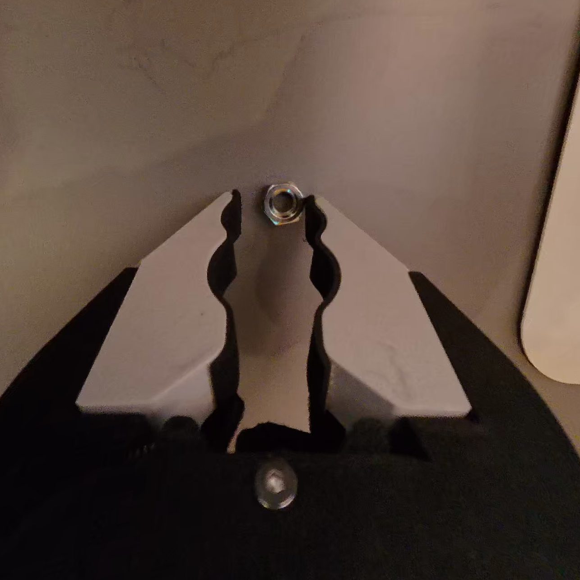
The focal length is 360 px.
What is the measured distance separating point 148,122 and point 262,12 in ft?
0.20

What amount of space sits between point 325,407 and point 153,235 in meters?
0.11

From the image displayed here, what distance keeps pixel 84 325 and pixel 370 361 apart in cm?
6.0

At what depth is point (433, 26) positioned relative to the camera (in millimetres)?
134

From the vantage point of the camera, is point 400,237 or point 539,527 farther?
point 400,237

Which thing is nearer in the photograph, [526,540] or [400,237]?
[526,540]

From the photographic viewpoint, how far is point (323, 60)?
135 millimetres

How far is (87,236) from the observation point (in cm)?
14.9

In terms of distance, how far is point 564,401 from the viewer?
19.6 cm

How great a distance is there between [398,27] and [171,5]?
0.09 meters

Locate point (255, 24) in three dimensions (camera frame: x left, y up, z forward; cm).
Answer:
(1.3, 10.4, 12.8)

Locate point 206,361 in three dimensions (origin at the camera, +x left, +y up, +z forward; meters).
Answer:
(0.016, -0.013, 0.072)

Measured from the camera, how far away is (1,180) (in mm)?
138

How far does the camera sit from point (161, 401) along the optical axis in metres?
0.07

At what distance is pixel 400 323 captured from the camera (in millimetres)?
83

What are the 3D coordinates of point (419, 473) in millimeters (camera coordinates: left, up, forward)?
(-18, -25, 56)

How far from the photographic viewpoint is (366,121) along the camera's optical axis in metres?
0.14

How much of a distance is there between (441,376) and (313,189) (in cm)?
10.0

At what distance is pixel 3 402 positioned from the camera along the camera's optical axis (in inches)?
2.55

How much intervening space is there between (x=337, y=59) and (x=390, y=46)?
0.02m
